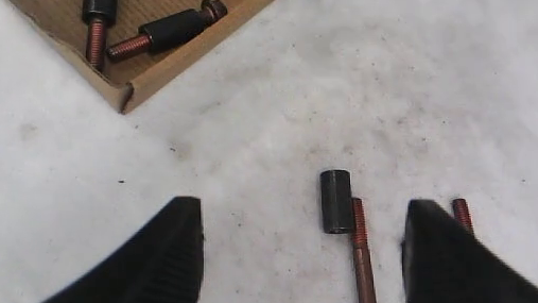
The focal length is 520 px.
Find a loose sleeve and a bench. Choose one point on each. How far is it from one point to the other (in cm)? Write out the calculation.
Loose sleeve: pixel (335, 201), depth: about 29.5 cm
Bench: pixel (508, 87), depth: about 40.3 cm
Gap in the image plane: about 15.4 cm
Depth gap = 40.3 - 29.5 = 10.8 cm
Straight-line distance = sqrt(gap in the image plane^2 + depth gap^2) = sqrt(15.4^2 + 10.8^2) = 18.8 cm
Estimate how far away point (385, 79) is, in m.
0.363
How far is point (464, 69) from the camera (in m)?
0.394
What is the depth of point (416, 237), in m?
0.107
